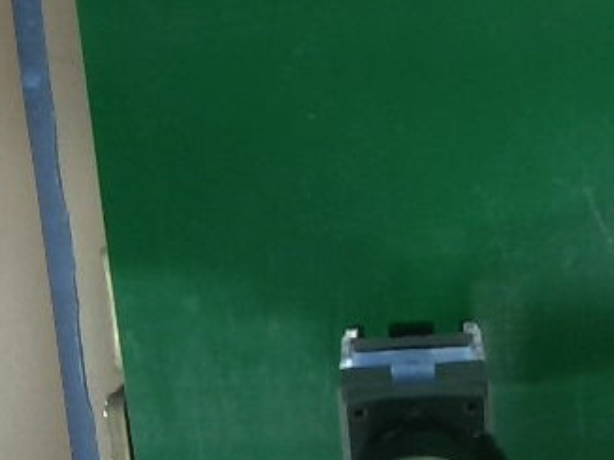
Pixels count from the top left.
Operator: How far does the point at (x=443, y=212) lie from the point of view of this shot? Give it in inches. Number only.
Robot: 8.4
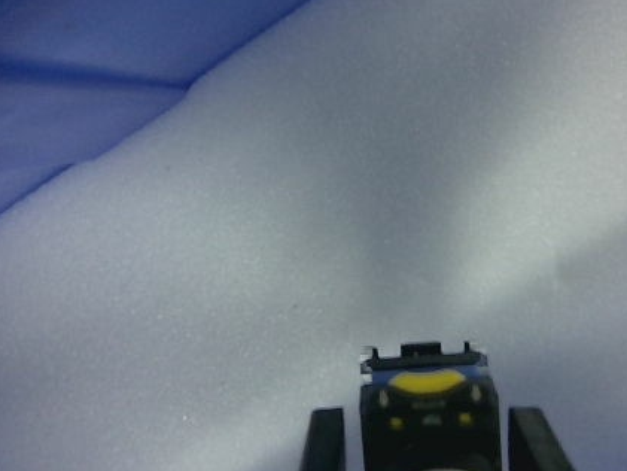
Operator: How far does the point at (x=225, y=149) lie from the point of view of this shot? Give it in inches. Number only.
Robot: 8.6
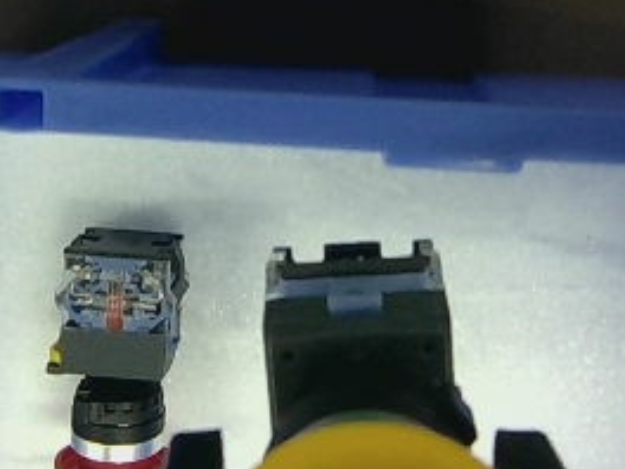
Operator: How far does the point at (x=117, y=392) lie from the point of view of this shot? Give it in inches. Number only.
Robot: 14.0
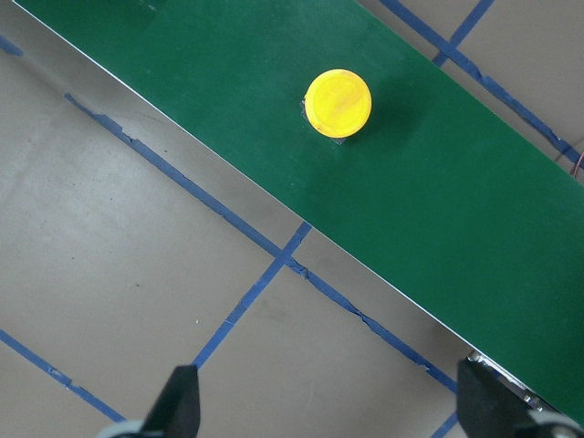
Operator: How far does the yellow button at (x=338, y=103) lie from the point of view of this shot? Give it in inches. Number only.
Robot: 11.0
